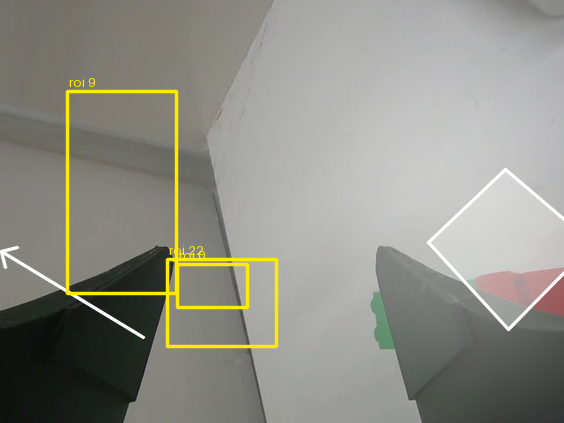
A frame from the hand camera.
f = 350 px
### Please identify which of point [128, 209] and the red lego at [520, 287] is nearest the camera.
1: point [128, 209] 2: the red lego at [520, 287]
2: the red lego at [520, 287]

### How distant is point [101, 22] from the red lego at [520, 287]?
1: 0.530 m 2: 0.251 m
1: 0.530 m

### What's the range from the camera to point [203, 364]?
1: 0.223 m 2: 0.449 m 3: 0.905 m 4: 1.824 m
2: 0.449 m

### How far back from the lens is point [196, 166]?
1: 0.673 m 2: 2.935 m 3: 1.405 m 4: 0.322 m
1: 0.673 m

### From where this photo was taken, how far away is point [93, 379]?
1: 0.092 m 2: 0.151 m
1: 0.092 m

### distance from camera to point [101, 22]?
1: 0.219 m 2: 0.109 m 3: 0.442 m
3: 0.442 m

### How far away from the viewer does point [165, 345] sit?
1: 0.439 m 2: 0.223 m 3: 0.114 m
1: 0.439 m

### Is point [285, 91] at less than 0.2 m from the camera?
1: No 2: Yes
1: No

